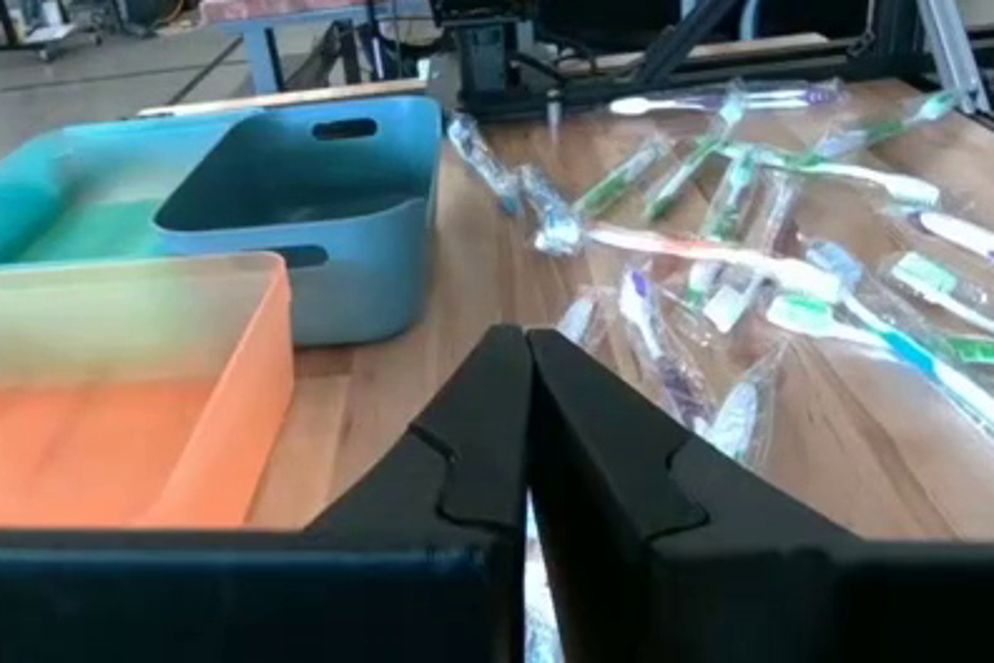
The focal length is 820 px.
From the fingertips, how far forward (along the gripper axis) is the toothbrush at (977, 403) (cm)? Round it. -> 18 centimeters.
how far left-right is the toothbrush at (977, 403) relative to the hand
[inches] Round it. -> Right: 8 inches.
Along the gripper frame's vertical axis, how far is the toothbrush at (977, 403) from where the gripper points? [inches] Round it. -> Down: 5 inches.
